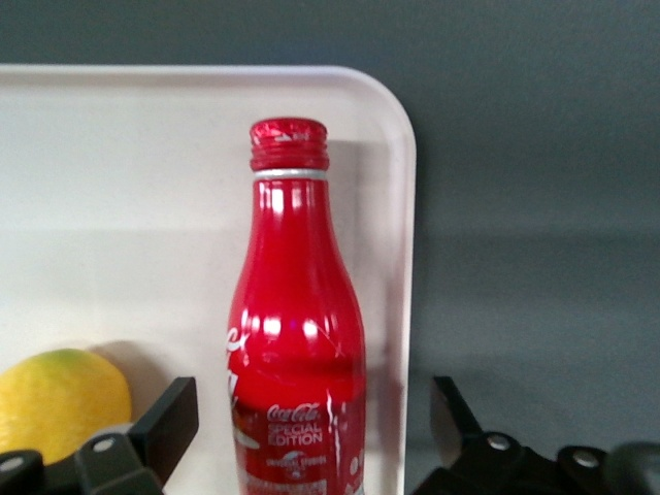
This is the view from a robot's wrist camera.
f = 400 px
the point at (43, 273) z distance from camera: 18.0 cm
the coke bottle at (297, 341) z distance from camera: 13.0 cm
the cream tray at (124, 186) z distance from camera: 17.6 cm
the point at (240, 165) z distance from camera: 17.4 cm
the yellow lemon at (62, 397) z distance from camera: 14.8 cm
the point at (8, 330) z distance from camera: 18.3 cm
